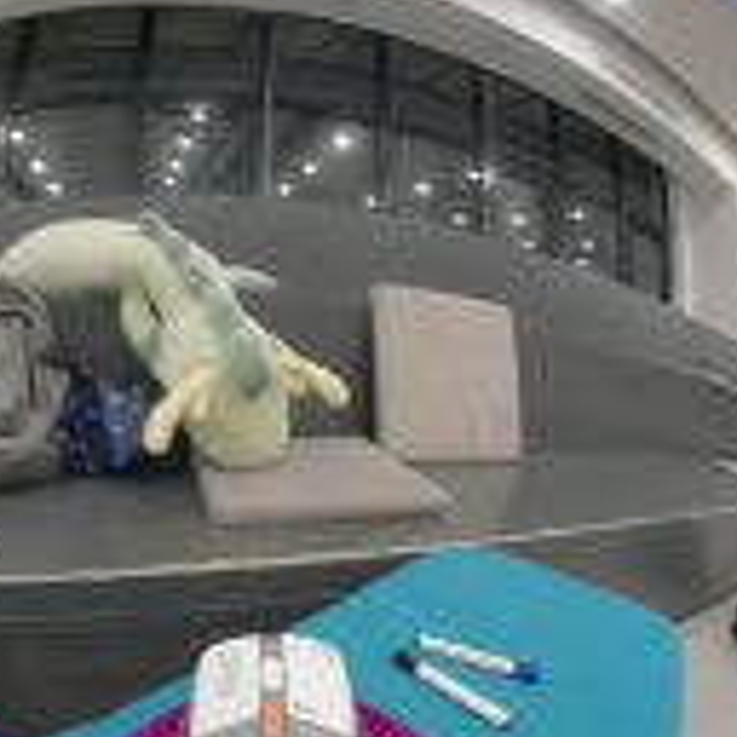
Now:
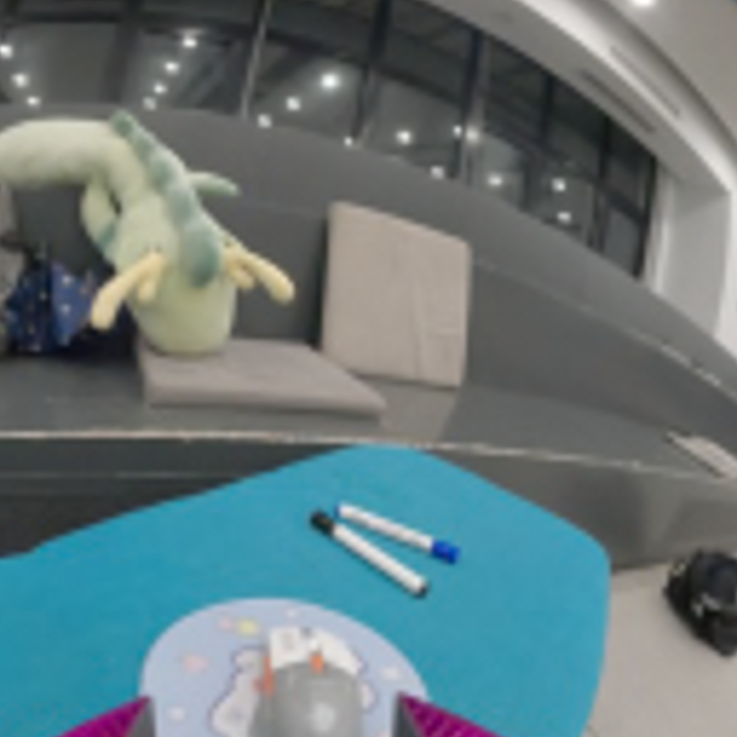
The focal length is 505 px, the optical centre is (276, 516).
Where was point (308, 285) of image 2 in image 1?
[358, 376]
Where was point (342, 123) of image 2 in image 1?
[362, 184]
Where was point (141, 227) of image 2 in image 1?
[184, 339]
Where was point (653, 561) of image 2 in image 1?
[719, 599]
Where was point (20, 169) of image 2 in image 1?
[51, 278]
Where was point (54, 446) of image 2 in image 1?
[123, 584]
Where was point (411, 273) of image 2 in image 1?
[458, 349]
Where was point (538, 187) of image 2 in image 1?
[558, 220]
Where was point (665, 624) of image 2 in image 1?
[734, 664]
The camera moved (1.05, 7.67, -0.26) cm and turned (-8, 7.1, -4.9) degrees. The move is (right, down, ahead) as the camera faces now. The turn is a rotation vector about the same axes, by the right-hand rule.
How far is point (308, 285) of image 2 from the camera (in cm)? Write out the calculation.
Same point in image 1: (358, 376)
Lens distortion: too large to triangulate
Depth ≈ 122.7 cm
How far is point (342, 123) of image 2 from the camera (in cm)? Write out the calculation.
Same point in image 1: (362, 184)
Lens distortion: too large to triangulate
Depth ≈ 213.0 cm
